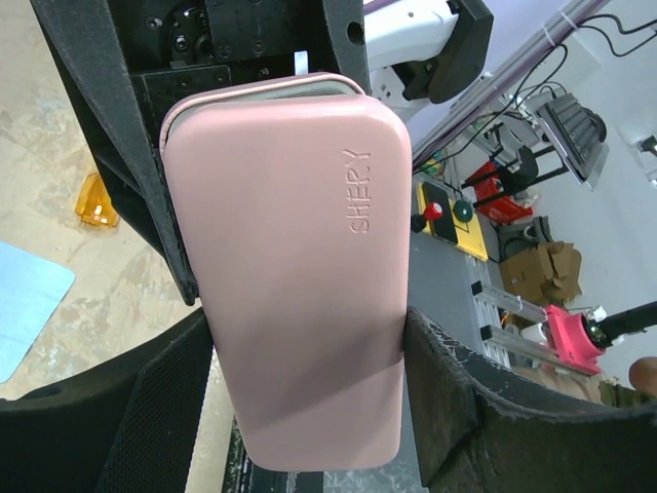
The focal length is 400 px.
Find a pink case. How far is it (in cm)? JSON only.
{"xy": [291, 189], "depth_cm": 10.3}
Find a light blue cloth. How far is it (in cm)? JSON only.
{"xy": [35, 285], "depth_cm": 43.5}
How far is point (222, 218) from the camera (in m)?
0.11
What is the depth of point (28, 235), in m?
0.45
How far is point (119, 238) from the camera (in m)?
0.52
